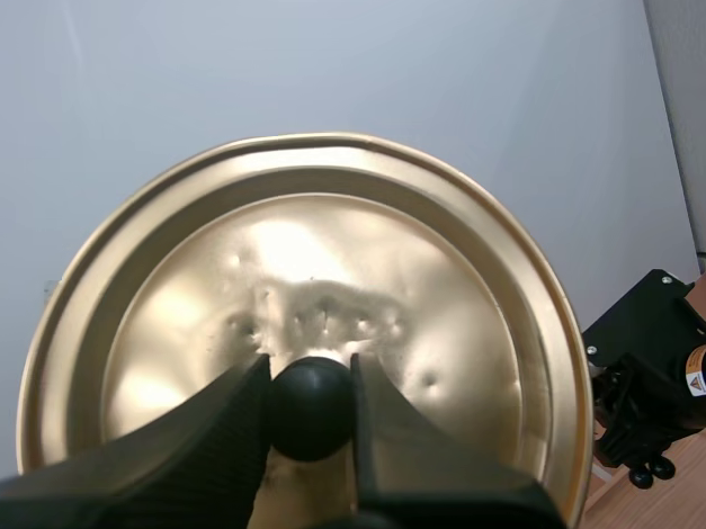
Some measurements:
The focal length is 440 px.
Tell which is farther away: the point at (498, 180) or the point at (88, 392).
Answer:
The point at (498, 180)
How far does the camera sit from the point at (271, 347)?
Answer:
Roughly 144 mm
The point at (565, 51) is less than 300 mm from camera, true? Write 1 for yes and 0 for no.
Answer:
0
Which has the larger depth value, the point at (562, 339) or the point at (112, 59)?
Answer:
The point at (112, 59)
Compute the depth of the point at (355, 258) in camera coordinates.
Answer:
Roughly 149 mm
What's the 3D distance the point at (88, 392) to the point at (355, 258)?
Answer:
Roughly 96 mm
